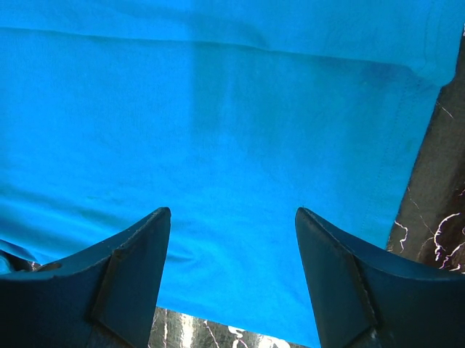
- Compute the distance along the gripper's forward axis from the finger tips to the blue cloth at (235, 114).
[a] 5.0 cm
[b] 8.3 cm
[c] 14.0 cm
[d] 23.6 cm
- b
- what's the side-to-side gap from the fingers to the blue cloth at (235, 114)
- Right 0.2 cm
